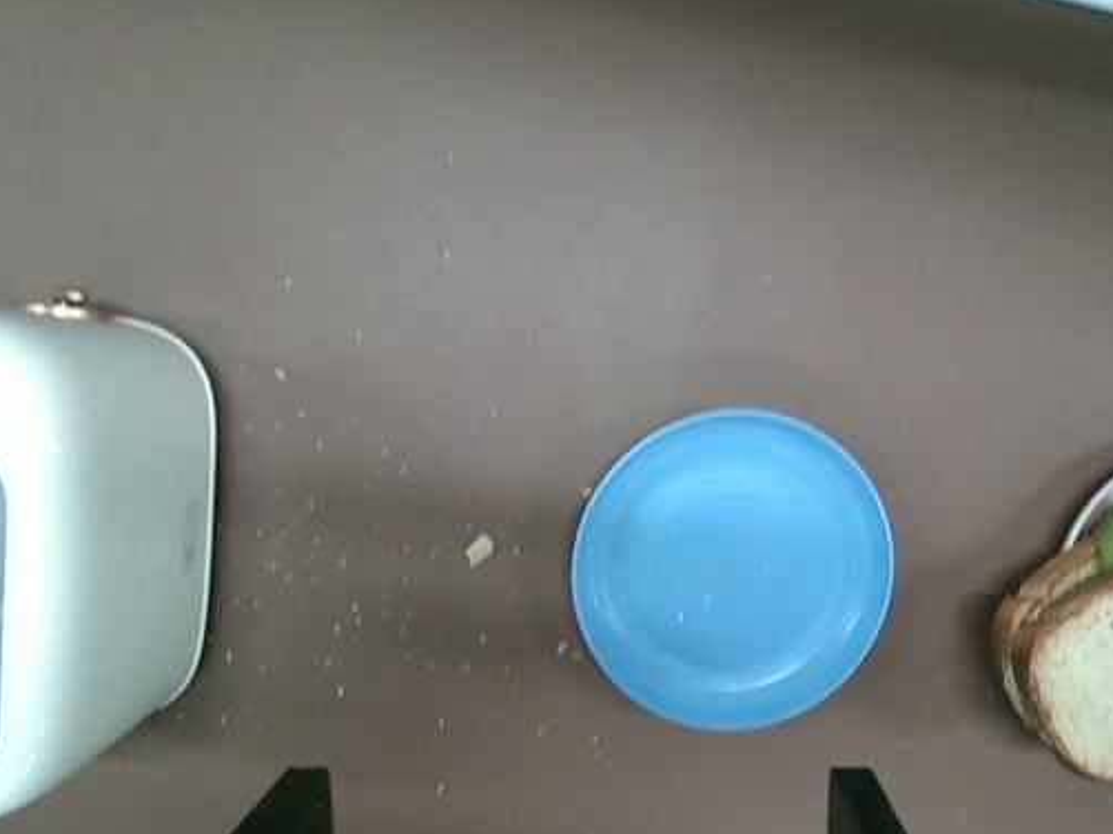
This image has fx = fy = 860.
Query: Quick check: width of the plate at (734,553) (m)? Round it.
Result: Around 0.20 metres, I'd say.
